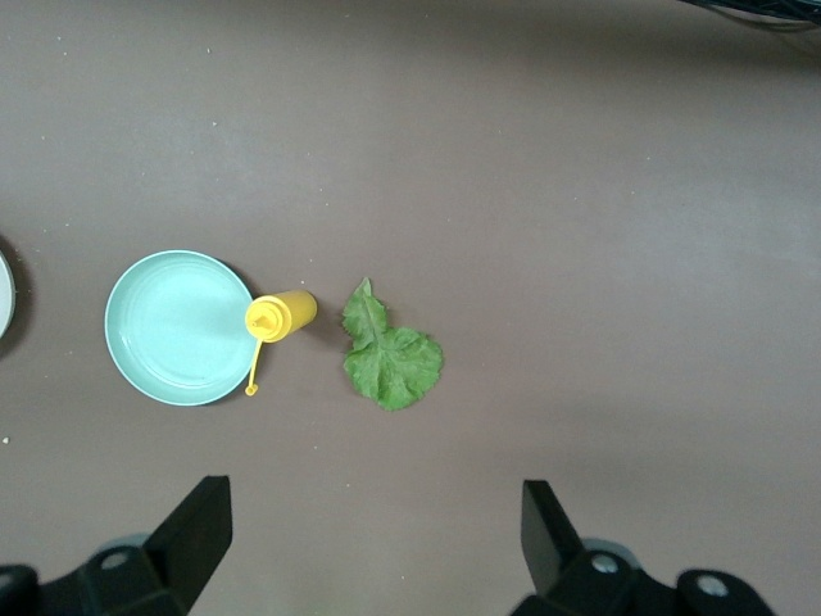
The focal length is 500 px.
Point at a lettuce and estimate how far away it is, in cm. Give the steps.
Position in the image: (391, 365)
Edge pixels: (343, 317), (425, 393)
Size in the image = sqrt((425 - 343)^2 + (393 - 317)^2) = 112 px
Real size ≈ 14.4 cm
Distance = focal length * real size / size in the image = 500 * 14.4 / 112 = 64.3 cm
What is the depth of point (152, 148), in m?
0.628
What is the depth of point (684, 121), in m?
0.610
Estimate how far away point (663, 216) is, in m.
0.621
